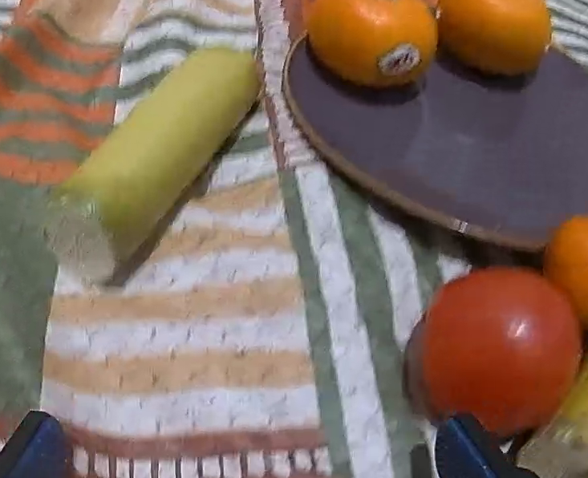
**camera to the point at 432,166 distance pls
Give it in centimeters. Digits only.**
20.4

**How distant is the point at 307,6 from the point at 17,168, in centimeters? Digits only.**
18.4

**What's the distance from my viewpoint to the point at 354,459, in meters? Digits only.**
0.127

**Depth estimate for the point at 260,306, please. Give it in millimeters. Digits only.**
154

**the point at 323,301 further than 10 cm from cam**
Yep

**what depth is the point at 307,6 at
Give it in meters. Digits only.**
0.266

